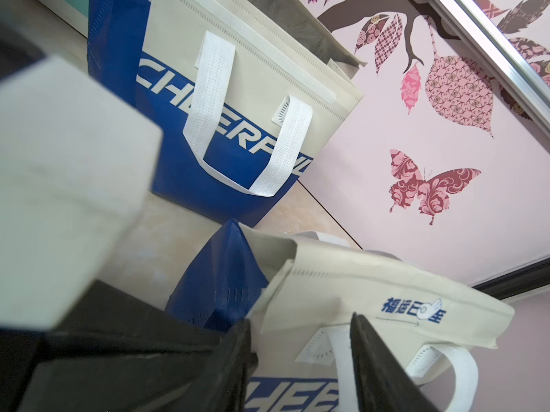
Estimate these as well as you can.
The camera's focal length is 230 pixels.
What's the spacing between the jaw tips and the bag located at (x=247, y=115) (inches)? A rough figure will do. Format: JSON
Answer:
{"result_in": 8}
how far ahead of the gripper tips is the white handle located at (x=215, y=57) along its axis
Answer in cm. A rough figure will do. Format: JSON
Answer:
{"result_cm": 17}
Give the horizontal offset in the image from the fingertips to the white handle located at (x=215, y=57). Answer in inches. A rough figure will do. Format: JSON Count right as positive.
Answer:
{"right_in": -3}
